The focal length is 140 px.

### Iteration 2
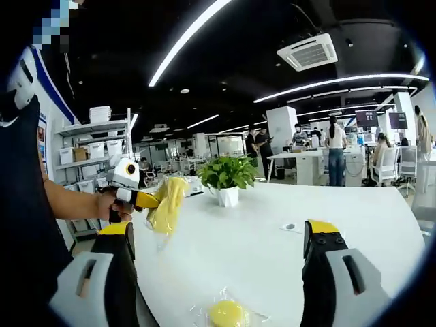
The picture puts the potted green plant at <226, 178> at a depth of 2.6 feet.
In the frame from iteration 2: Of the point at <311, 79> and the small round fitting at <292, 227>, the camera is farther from the point at <311, 79>.
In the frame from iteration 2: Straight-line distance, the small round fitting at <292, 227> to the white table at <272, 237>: 0.4 feet.

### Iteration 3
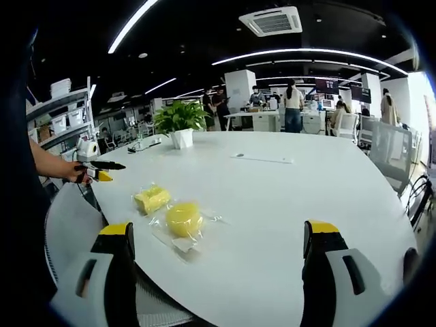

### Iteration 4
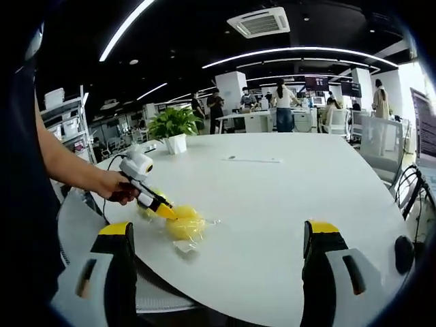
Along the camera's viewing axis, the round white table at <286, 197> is 1.2 feet out.
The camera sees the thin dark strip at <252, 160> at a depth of 2.2 feet.
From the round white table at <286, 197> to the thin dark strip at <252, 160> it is 1.1 feet.
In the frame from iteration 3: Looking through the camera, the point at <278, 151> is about 2.3 feet away.
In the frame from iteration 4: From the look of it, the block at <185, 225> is 0.9 feet from the camera.
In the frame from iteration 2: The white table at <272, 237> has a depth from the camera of 1.6 feet.
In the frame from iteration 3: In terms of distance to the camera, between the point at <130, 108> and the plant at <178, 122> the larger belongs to the point at <130, 108>.
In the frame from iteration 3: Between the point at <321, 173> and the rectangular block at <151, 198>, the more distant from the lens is the point at <321, 173>.
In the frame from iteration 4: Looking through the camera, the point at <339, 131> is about 5.6 feet away.
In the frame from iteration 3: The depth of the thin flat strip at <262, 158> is 2.1 feet.
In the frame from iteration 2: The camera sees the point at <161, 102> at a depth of 12.5 feet.
